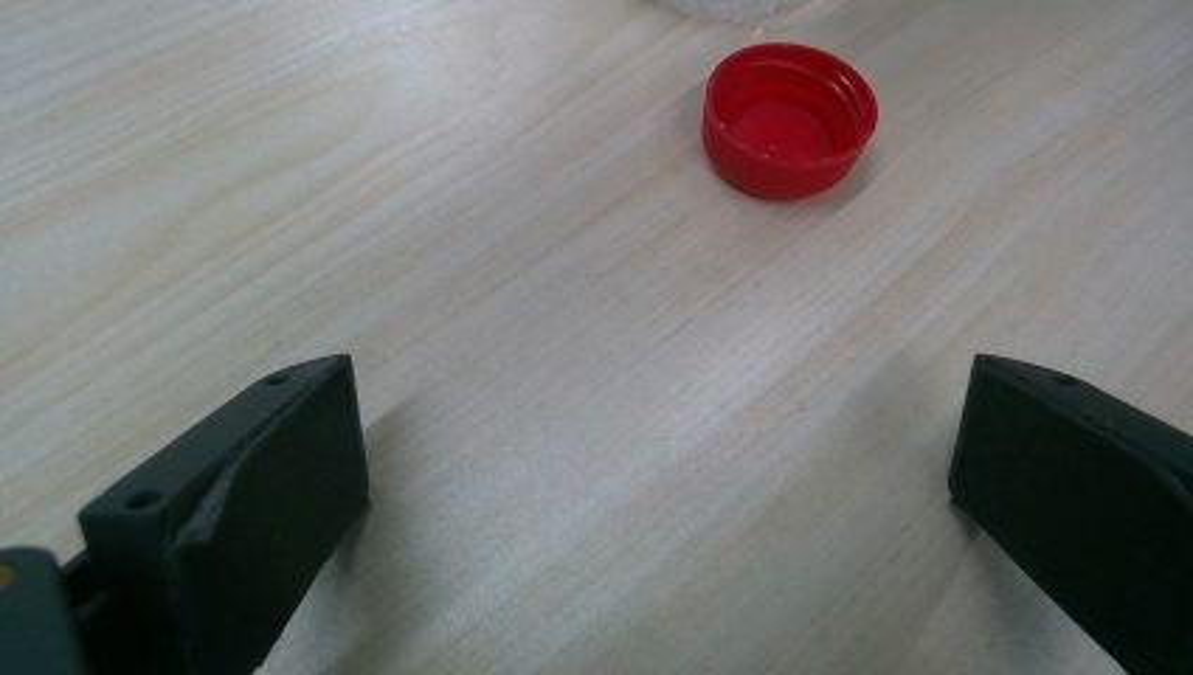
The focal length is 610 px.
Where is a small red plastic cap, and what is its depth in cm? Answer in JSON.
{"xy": [789, 105], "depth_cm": 12.8}
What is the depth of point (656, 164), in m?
0.13
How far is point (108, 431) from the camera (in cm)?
10.1
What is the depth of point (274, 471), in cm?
6.4
